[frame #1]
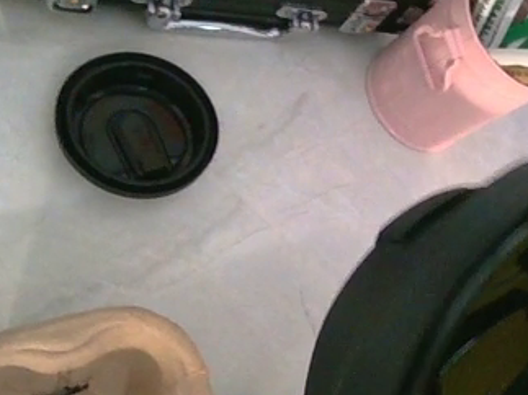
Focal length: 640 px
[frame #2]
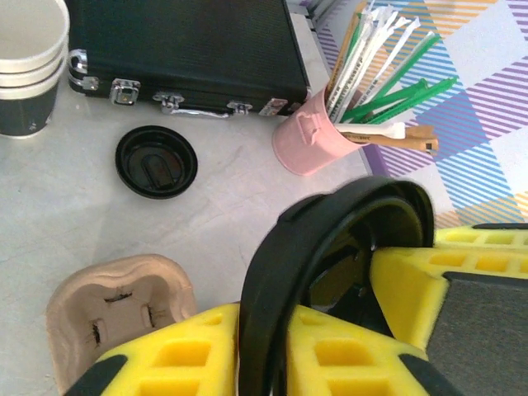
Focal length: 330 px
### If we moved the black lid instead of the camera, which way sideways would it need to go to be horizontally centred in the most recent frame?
Right.

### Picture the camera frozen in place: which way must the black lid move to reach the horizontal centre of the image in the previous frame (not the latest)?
Right.

